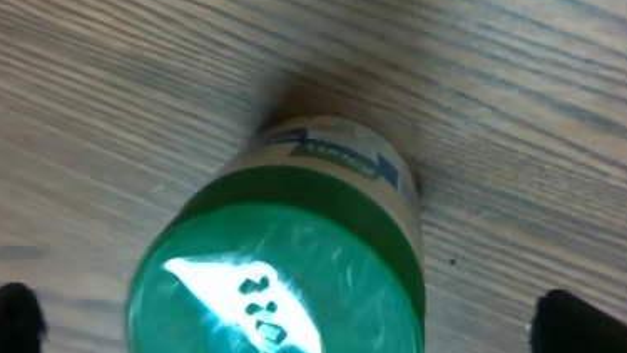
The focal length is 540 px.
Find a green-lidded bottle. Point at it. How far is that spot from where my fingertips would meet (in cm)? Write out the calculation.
Where the fingertips would meet: pixel (298, 315), depth ≈ 9.5 cm
Green-lidded bottle: pixel (276, 303), depth ≈ 11.1 cm
Forward = object depth − fingertip depth = 11.1 − 9.5 = 1.6 cm
Right of the fingertips ≈ -0.4 cm
Down from the fingertips ≈ 0.3 cm
Straight-line distance = √(forward² + right² + down²) = √(1.6² + (-0.4)² + 0.3²) = 1.7 cm
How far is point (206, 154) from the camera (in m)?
0.201
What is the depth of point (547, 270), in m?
0.187
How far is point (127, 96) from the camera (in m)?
0.202
